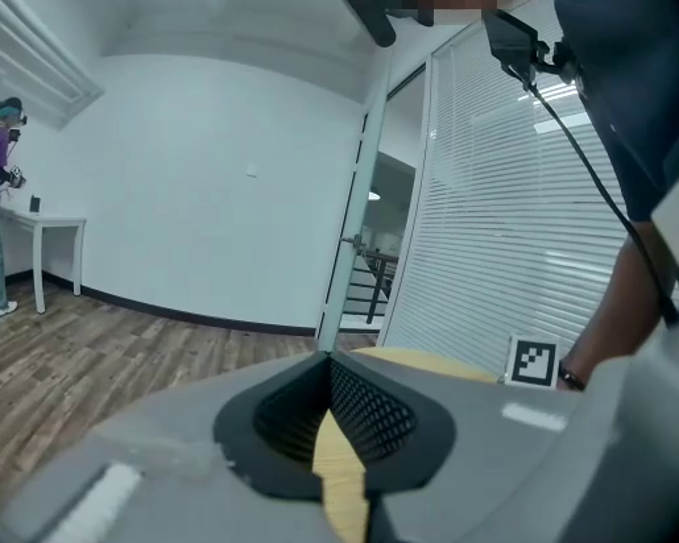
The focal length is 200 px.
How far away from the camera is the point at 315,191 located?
162.9 cm

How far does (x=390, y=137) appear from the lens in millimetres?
1698

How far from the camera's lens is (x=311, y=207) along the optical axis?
5.402 feet

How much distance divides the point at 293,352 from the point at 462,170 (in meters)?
1.65

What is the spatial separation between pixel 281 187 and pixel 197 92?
3.853ft

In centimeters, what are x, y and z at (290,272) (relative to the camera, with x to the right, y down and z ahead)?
(-42.4, 1.0, 170.1)

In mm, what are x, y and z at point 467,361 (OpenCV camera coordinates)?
(459, 330, 641)

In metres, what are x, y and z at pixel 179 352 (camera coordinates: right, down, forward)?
(-1.053, 0.585, 1.071)

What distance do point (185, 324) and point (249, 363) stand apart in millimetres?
705

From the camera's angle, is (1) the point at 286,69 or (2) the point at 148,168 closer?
(2) the point at 148,168

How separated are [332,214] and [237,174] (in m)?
0.89

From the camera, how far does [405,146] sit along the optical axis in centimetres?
176.0

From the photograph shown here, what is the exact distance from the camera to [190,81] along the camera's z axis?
96.3cm

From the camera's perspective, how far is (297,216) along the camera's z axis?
1617 millimetres

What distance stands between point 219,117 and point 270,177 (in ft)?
2.29

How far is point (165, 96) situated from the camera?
0.92 m

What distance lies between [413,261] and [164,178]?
6.174ft

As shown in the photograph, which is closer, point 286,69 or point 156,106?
point 156,106

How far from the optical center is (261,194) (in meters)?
1.46

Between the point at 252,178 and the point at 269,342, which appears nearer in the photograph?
the point at 252,178

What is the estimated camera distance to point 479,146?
646mm
